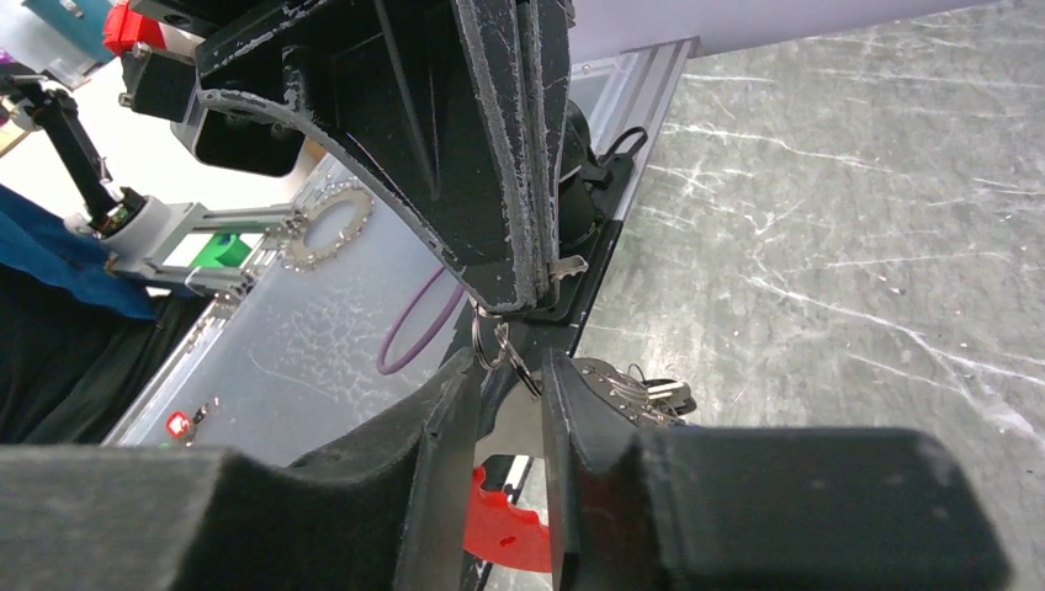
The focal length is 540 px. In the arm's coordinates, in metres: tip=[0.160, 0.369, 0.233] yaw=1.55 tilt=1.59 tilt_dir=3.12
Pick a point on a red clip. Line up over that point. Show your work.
Red clip: at (132, 27)
Spot straight below the gripper: (681, 563)
Error right in the picture ≈ -0.102 m
Error up in the picture ≈ 0.104 m
Picture right, in the arm's axes = (cos(yaw), sin(yaw)) = (cos(1.55), sin(1.55)) = (0.021, 1.000)
Picture up, in the arm's axes = (-sin(yaw), cos(yaw)) = (-1.000, 0.021)
Move = error right * picture right + error up * picture up = -0.102 * (0.021, 1.000) + 0.104 * (-1.000, 0.021) = (-0.106, -0.100) m
Target = tip + move = (0.160, 0.369) + (-0.106, -0.100) = (0.054, 0.269) m
Distance to move = sqrt((-0.106)^2 + (-0.100)^2) = 0.146 m
Already lined up (within 0.02 m)? 0.146 >= 0.02, so no
